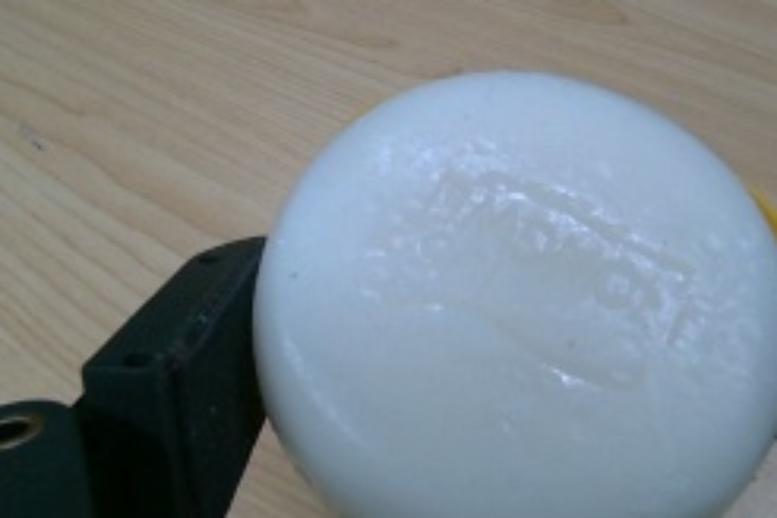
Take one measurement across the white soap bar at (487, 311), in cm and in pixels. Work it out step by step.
Physical size ≈ 6.1 cm
Opposite edges: (295, 196), (752, 471)
Apparent size = √((752 − 295)² + (471 − 196)²) = 533 px
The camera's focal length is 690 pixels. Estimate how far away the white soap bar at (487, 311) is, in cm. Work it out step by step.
Depth = focal length × physical size ÷ apparent size = 690 × 6.1 ÷ 533 = 7.9 cm
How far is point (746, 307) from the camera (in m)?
0.077
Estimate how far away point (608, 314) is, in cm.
7.5
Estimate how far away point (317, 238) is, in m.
0.080
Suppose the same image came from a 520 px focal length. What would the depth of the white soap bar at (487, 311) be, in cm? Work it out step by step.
Depth = focal length × physical size ÷ apparent size = 520 × 6.1 ÷ 533 = 6.0 cm
